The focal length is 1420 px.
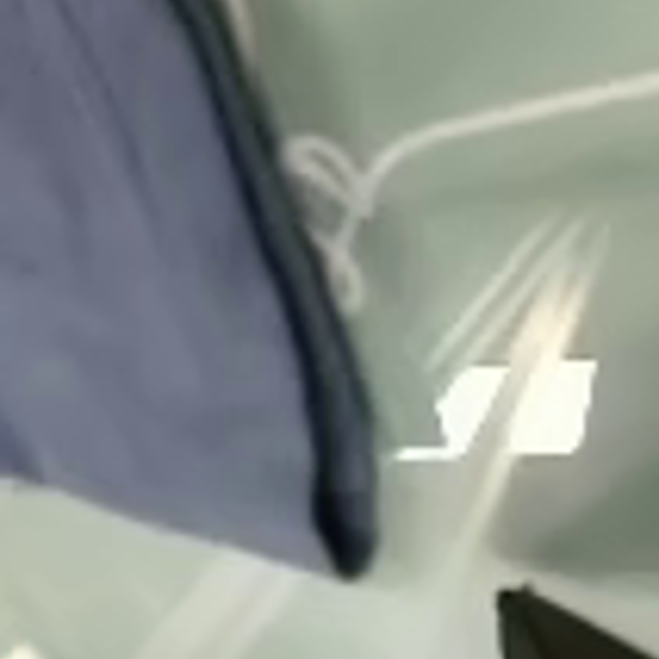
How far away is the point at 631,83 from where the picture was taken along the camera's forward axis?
0.147 meters

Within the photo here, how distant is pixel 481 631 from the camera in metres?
0.214

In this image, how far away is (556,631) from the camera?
7.09 inches

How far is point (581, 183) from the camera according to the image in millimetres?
157
